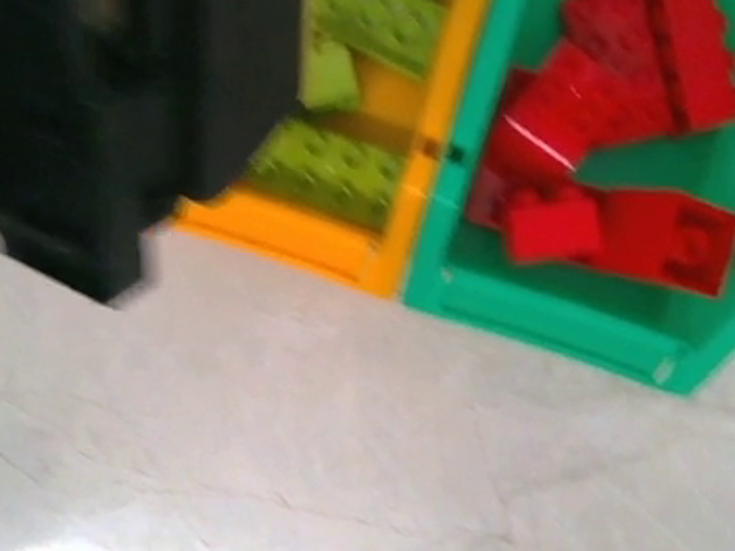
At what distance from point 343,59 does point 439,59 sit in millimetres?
65

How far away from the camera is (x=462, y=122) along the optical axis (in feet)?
0.913

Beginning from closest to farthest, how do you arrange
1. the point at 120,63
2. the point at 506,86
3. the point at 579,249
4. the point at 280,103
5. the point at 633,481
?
the point at 120,63
the point at 280,103
the point at 579,249
the point at 506,86
the point at 633,481

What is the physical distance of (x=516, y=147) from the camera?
312 mm

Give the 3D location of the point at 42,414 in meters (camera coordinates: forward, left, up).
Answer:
(0.371, 0.146, -0.062)

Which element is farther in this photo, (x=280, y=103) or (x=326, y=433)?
(x=326, y=433)

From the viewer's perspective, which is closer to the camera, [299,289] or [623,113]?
[623,113]

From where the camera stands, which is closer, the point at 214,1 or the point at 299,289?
the point at 214,1

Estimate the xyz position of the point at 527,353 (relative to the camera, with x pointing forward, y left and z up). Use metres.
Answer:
(0.353, -0.069, -0.034)

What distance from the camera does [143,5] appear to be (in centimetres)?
14.7

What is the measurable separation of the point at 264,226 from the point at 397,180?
5.7 cm

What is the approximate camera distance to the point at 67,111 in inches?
5.29

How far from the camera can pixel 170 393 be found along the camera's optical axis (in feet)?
1.201

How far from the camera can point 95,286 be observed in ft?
0.502

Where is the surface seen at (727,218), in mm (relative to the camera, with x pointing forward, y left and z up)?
(283, -126, 20)

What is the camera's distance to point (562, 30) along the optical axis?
33.7 centimetres

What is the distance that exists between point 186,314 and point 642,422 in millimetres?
203

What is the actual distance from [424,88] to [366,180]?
53 millimetres

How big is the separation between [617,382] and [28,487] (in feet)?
0.868

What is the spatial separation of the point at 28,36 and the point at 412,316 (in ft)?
0.802

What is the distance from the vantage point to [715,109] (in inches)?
12.29

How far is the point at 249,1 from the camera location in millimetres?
165

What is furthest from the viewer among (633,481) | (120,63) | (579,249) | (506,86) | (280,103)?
(633,481)
